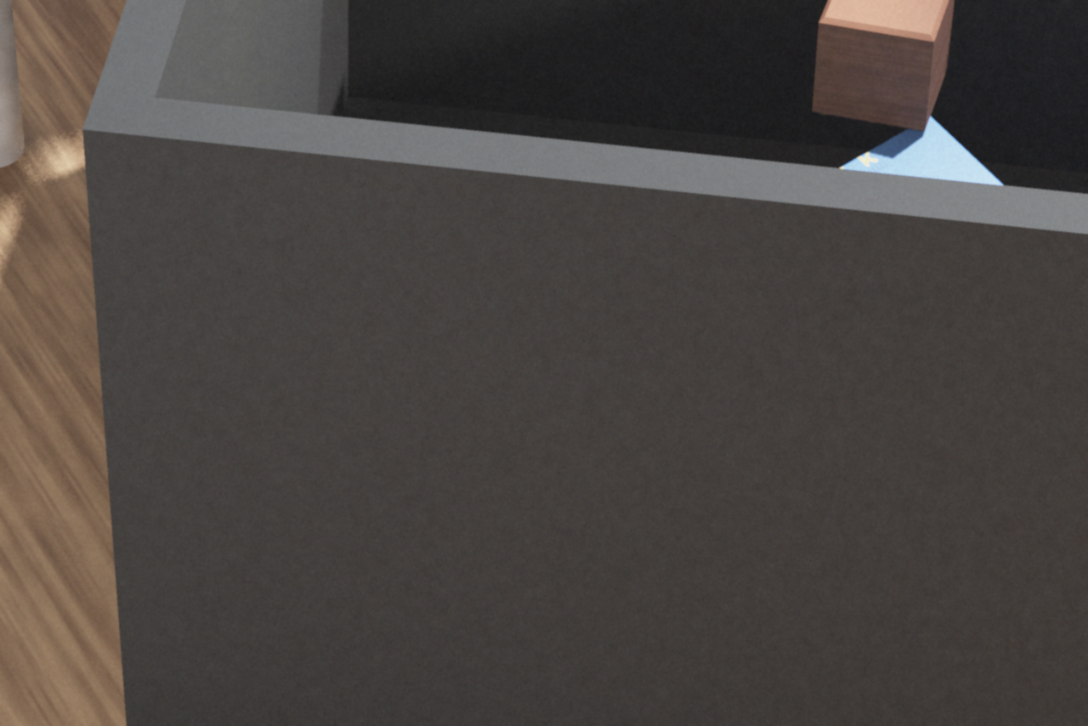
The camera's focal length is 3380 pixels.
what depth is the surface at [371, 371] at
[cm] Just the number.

79.8

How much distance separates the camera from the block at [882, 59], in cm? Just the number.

98.4

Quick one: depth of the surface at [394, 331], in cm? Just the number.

78.9

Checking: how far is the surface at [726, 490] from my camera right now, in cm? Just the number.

81.2

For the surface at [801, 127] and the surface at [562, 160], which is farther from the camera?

surface at [801, 127]

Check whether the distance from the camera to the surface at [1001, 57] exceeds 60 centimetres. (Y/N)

Y

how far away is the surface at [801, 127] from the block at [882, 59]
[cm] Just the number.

11.7

